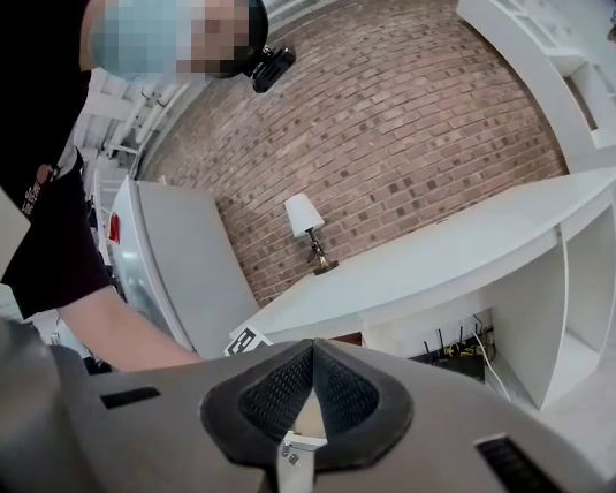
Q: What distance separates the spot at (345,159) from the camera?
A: 84.2 centimeters
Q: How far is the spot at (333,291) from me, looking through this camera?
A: 48.3 centimeters
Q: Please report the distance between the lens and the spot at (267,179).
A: 100.9 centimeters
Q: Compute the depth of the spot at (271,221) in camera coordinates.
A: 103.8 centimeters
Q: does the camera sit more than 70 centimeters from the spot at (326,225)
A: yes
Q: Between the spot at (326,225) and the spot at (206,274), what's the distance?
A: 68.8 centimeters
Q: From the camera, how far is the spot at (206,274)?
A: 83.1 centimeters
